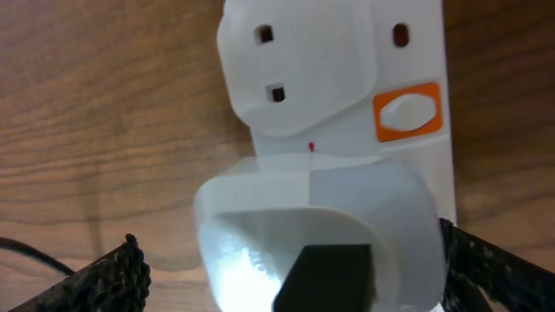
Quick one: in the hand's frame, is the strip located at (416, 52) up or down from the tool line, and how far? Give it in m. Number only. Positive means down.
-0.064
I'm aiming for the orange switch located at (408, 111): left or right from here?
right
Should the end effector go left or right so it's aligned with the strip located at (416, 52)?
right
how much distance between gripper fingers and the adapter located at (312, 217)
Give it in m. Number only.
0.036
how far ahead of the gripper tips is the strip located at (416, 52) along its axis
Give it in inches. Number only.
0.6
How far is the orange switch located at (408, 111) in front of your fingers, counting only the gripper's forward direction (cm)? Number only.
1.3
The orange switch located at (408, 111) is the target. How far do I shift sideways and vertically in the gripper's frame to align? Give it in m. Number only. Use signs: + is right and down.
[0.041, -0.047]
